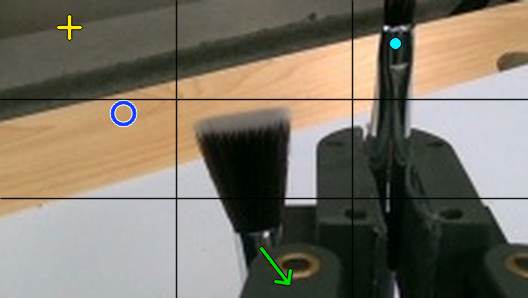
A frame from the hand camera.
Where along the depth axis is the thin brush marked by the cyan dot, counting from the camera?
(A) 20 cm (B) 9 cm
(B) 9 cm
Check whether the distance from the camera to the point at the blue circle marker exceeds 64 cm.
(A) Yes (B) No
(B) No
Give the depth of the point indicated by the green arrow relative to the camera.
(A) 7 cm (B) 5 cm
(A) 7 cm
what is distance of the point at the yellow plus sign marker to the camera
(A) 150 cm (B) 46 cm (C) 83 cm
(A) 150 cm
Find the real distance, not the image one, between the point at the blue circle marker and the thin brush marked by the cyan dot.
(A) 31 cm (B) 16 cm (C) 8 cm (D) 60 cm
(A) 31 cm
